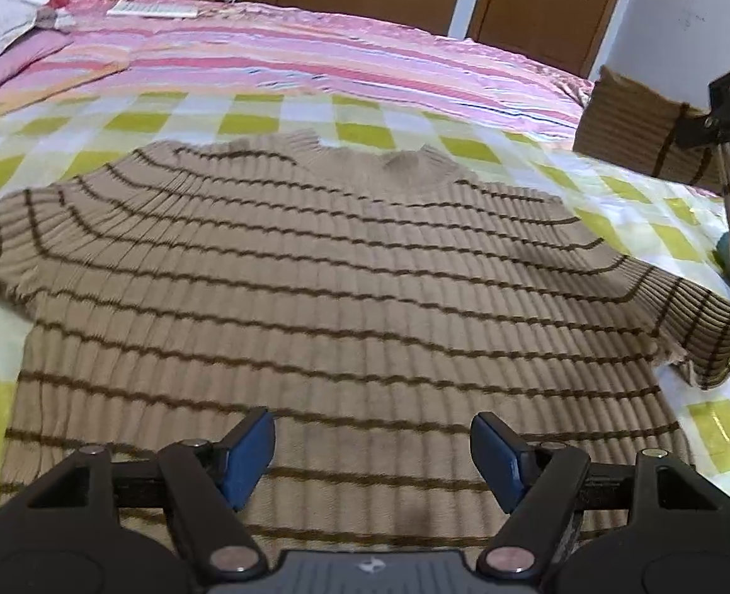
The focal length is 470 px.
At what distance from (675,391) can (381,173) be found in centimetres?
27.8

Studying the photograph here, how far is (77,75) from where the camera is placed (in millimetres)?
518

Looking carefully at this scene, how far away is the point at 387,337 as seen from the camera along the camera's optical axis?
0.240 meters

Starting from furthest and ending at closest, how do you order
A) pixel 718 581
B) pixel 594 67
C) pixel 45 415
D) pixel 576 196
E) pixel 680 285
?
pixel 594 67, pixel 576 196, pixel 680 285, pixel 45 415, pixel 718 581

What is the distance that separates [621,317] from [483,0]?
107.60 inches

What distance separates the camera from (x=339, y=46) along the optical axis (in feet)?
2.425

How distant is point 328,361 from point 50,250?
0.169 meters

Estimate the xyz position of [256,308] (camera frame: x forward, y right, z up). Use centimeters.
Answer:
(23.7, -5.6, -0.6)

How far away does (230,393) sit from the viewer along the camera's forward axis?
0.199m

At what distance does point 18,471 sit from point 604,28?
11.155ft

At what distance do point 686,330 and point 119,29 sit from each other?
98.0cm

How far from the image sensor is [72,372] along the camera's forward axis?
181 mm

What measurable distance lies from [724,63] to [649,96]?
235.8 centimetres

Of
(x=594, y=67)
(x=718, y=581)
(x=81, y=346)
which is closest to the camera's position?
(x=718, y=581)

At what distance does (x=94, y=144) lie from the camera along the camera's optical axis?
34.1cm

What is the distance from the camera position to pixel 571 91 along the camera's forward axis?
916mm

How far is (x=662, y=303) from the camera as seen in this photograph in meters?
0.296

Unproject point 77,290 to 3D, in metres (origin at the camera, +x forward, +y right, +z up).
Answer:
(0.211, -0.149, 0.004)

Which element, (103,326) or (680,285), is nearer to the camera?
(103,326)

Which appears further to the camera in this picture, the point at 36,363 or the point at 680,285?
the point at 680,285

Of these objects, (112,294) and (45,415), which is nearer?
(45,415)

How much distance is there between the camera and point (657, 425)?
0.229 meters

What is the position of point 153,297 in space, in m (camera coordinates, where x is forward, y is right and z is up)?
(0.227, -0.110, 0.000)
